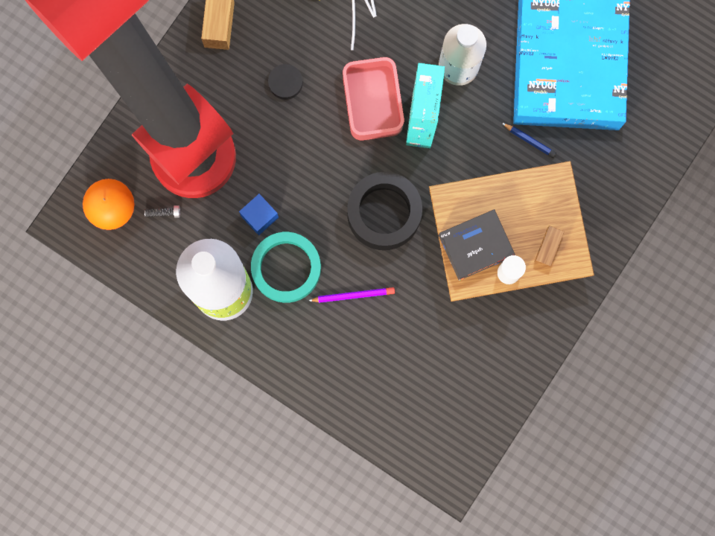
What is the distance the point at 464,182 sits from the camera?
2113mm

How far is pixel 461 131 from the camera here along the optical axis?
218.7cm

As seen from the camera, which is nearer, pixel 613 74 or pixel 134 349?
pixel 613 74

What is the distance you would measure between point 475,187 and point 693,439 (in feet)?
3.46

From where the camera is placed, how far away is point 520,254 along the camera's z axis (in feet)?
6.89

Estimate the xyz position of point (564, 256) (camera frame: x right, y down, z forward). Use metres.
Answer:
(0.304, -0.017, 2.100)

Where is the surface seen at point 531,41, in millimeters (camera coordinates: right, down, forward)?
(261, -340, 2148)

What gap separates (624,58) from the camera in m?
2.15

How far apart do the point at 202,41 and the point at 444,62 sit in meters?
0.37

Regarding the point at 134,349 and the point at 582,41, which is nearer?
the point at 582,41

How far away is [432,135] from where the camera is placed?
6.885ft

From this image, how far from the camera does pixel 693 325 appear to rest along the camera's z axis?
2938 mm

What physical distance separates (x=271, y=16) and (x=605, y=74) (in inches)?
20.39

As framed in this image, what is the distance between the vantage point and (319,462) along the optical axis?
2.90 meters

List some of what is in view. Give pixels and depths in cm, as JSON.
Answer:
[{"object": "bottle", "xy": [214, 279], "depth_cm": 187.5}, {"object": "cube", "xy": [258, 214], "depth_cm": 212.6}]

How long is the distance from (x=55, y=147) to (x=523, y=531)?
1243 mm

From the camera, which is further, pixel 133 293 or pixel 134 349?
pixel 134 349

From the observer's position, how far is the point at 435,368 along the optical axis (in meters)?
2.14
